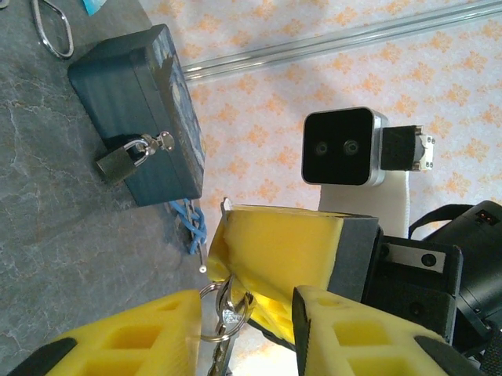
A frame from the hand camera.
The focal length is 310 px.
Locate a blue tin and estimate the distance from the camera (metres).
[129, 87], 0.275m

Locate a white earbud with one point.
No white earbud in view, so I can't say.

Please say if the padlock near [121, 162] is on the left or right of the tool.
Pretty sure it's left.

